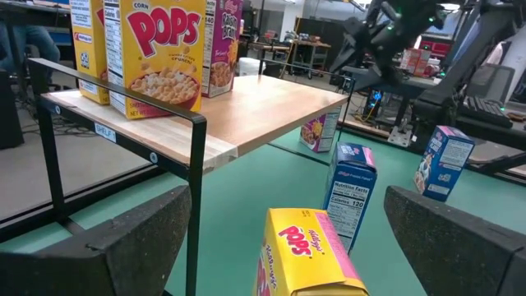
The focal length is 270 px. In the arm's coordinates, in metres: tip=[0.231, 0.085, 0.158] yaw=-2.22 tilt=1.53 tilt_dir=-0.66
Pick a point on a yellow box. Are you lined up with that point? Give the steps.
Yellow box: pixel (154, 27)
Where the gripper would land, going straight down: below the picture
Error right in the picture ≈ -0.108 m
Error up in the picture ≈ 0.134 m
Picture right, in the arm's axes = (cos(yaw), sin(yaw)) = (cos(-2.22), sin(-2.22)) = (-0.605, -0.797)
Picture up, in the arm's axes = (-sin(yaw), cos(yaw)) = (0.797, -0.605)
Move = error right × picture right + error up × picture up = -0.108 × (-0.605, -0.797) + 0.134 × (0.797, -0.605) = (0.172, 0.005) m
New position = tip + move = (0.231, 0.085) + (0.172, 0.005) = (0.403, 0.090) m
Distance to move = √(0.172² + 0.005²) = 0.172 m
Lined up (within 0.02 m)? 0.172 ≥ 0.02, so no
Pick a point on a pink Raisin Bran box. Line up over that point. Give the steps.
Pink Raisin Bran box: pixel (222, 13)
Where the gripper would land, going straight down: below the picture
Error right in the picture ≈ -0.074 m
Error up in the picture ≈ 0.246 m
Picture right, in the arm's axes = (cos(yaw), sin(yaw)) = (cos(-2.22), sin(-2.22)) = (-0.605, -0.797)
Picture up, in the arm's axes = (-sin(yaw), cos(yaw)) = (0.797, -0.605)
Move = error right × picture right + error up × picture up = -0.074 × (-0.605, -0.797) + 0.246 × (0.797, -0.605) = (0.241, -0.090) m
New position = tip + move = (0.231, 0.085) + (0.241, -0.090) = (0.472, -0.005) m
Distance to move = √(0.241² + (-0.090)²) = 0.257 m
Lined up before moving (within 0.02 m)? 0.257 ≥ 0.02, so no
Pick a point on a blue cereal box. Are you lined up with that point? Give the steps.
Blue cereal box: pixel (351, 178)
Where the gripper would land, going straight down: below the picture
Error right in the picture ≈ 0.088 m
Error up in the picture ≈ 0.150 m
Picture right, in the arm's axes = (cos(yaw), sin(yaw)) = (cos(-2.22), sin(-2.22)) = (-0.605, -0.797)
Picture up, in the arm's axes = (-sin(yaw), cos(yaw)) = (0.797, -0.605)
Move = error right × picture right + error up × picture up = 0.088 × (-0.605, -0.797) + 0.150 × (0.797, -0.605) = (0.066, -0.161) m
New position = tip + move = (0.231, 0.085) + (0.066, -0.161) = (0.297, -0.076) m
Distance to move = √(0.066² + (-0.161)²) = 0.174 m
Lined up (within 0.02 m)? 0.174 ≥ 0.02, so no
